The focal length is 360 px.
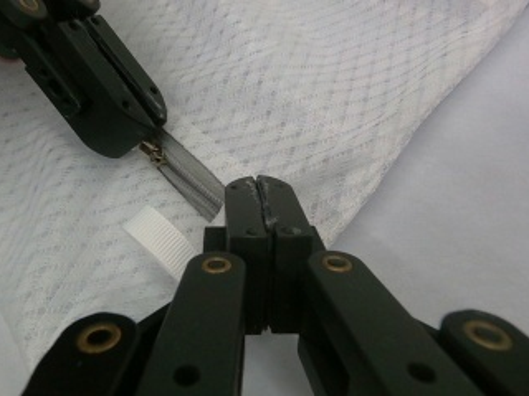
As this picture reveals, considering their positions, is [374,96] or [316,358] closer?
[316,358]

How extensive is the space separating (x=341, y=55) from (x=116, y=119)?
9.5cm

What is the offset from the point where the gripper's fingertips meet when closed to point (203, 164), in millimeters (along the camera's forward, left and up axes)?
(11, 20, 18)

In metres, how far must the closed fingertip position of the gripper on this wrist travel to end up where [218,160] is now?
0.027

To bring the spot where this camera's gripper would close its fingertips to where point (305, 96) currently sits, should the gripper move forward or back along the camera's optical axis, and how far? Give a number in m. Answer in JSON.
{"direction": "forward", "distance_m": 0.029}

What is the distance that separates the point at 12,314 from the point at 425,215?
0.436ft

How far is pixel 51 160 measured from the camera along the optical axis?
0.136 meters

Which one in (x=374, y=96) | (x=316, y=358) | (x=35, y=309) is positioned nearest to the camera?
(x=316, y=358)

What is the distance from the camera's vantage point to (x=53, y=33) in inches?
4.10

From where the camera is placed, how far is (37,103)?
149 millimetres

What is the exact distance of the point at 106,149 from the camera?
0.121m

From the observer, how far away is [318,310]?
66 millimetres

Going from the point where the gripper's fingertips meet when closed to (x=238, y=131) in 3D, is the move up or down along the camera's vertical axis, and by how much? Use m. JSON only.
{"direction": "up", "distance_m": 0.032}

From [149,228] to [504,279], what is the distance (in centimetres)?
9.9

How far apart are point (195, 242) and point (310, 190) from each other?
0.120 ft

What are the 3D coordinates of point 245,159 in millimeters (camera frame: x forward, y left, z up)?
(123, 7, 13)

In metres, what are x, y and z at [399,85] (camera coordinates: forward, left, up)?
(0.141, -0.051, 0.043)

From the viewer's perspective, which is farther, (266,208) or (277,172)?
(277,172)

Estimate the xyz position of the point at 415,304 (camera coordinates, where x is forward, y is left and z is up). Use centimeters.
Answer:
(10.1, -4.1, -2.9)

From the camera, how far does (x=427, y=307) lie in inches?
3.96

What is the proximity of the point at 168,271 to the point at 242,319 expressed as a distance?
0.042 meters

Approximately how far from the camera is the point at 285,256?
7.5 cm

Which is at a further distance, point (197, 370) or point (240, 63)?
point (240, 63)

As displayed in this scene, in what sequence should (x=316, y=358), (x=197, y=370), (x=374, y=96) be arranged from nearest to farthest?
(x=197, y=370) < (x=316, y=358) < (x=374, y=96)

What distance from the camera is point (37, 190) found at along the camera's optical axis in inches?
4.88

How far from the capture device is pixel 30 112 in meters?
0.147

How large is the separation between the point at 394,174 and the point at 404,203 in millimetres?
11
